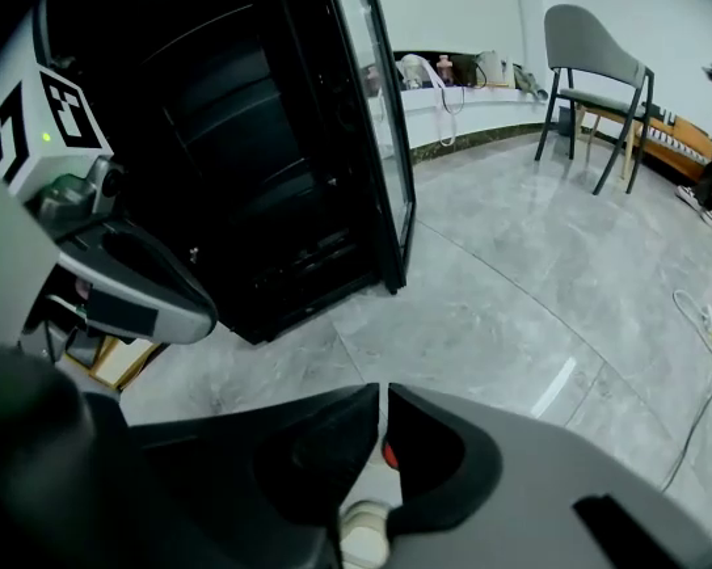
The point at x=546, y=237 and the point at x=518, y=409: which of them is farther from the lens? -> The point at x=546, y=237.
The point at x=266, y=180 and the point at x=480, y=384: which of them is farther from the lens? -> The point at x=266, y=180.
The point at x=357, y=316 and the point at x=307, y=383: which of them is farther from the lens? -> The point at x=357, y=316.
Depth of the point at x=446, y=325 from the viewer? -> 38.8 centimetres.
